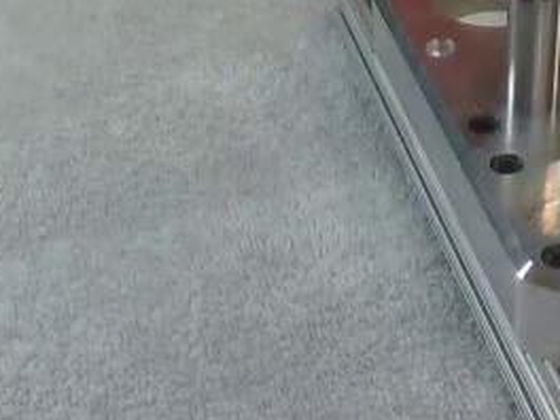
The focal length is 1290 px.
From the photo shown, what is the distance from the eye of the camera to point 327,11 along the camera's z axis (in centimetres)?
57.5

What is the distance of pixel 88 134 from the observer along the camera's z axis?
52.4 cm

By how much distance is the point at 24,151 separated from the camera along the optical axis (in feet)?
1.702

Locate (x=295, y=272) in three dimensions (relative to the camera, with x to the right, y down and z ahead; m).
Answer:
(0.006, 0.022, 0.449)

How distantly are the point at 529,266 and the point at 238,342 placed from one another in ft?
0.349

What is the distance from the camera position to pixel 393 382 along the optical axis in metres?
0.407

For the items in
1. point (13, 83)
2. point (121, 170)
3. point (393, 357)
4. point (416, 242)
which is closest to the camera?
point (393, 357)

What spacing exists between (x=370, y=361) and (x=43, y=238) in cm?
13.8

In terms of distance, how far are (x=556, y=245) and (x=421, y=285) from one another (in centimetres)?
7.5

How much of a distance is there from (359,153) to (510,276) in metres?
0.134

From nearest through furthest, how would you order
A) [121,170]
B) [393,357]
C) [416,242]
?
[393,357], [416,242], [121,170]

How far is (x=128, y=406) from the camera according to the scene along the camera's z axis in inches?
16.11

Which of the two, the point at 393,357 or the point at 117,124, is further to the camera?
the point at 117,124

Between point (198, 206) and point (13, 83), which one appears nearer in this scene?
point (198, 206)

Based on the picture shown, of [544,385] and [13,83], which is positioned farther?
[13,83]

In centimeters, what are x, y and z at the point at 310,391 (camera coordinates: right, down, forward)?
(1.0, 5.7, 40.7)

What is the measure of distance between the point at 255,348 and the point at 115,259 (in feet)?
0.233

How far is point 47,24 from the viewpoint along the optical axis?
592mm

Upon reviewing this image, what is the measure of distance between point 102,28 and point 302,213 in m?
0.165

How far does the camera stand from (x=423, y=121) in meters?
0.443

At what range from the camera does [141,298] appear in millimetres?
447

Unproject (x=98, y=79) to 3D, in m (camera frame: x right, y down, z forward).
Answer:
(-0.078, -0.056, 0.553)

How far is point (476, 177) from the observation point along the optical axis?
0.401 meters
